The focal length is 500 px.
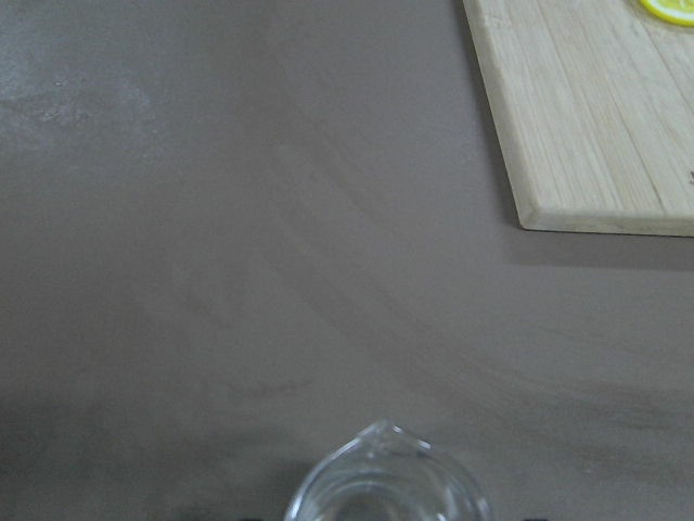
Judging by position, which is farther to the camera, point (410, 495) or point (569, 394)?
point (569, 394)

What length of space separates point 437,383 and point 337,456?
0.160 ft

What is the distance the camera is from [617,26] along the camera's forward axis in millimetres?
316

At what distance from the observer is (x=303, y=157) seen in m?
0.254

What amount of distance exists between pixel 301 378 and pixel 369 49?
20.9 centimetres

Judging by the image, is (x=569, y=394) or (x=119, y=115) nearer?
(x=569, y=394)

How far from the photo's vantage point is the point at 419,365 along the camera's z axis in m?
0.201

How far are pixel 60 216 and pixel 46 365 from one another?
0.069 m

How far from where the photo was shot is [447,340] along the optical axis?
20.8 centimetres

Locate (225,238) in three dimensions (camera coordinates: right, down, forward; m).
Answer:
(-0.055, -0.009, 0.224)

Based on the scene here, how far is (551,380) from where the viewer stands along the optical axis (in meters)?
0.203

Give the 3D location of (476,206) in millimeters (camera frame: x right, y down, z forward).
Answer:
(63, -26, 248)

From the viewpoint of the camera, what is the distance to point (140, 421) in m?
0.179

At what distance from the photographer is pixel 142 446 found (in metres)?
0.174

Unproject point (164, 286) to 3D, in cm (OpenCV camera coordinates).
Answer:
(-7.6, 1.1, 20.8)

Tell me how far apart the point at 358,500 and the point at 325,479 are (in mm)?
13

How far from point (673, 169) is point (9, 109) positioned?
0.335 m

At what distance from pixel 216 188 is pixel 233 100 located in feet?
0.203

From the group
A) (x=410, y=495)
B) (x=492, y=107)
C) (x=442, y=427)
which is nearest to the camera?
(x=410, y=495)

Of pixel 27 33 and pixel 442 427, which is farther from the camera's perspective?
pixel 27 33

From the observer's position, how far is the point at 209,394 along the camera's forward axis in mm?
186

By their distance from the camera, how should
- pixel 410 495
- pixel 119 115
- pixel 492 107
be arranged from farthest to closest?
pixel 492 107 → pixel 119 115 → pixel 410 495

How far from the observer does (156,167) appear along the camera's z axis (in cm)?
24.1
